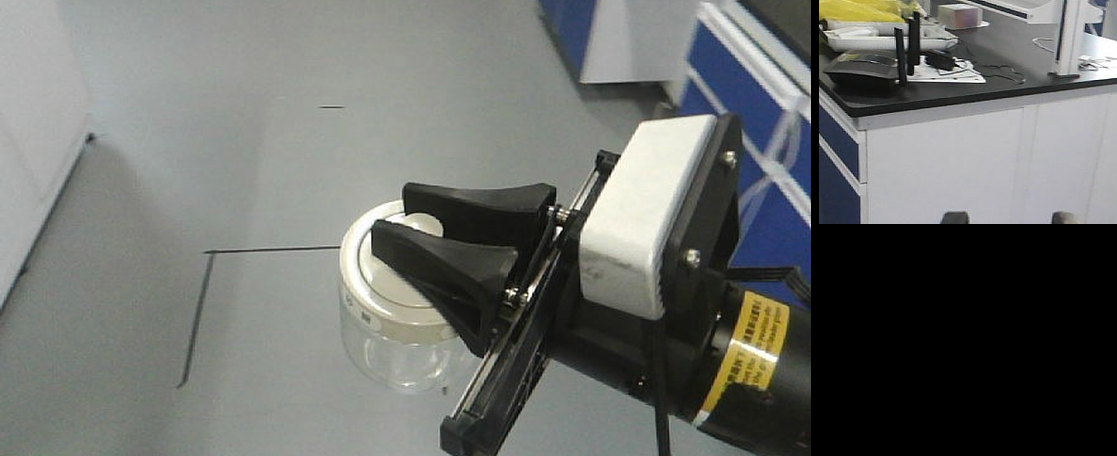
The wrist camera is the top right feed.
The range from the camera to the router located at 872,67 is 123 cm.
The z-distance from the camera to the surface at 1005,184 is 146 cm.
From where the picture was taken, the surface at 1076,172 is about 164 cm away.
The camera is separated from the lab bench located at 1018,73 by 148 cm.
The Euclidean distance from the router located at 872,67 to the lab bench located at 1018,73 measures 48 cm.
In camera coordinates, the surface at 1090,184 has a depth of 171 cm.
